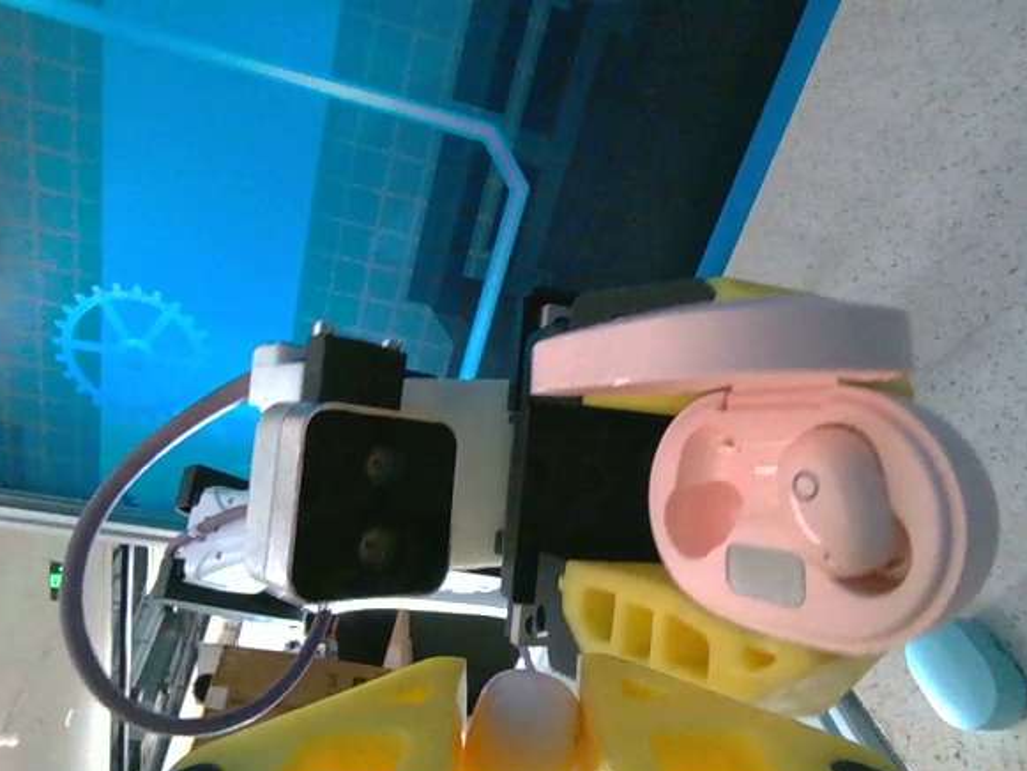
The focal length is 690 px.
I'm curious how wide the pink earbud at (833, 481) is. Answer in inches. Around 0.5 inches
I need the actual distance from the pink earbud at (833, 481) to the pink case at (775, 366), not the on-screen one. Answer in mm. Around 27 millimeters
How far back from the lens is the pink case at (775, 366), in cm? Around 7.7 centimeters
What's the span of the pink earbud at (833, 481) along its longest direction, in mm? Around 21 millimeters
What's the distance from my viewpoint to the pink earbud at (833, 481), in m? Around 0.094 meters
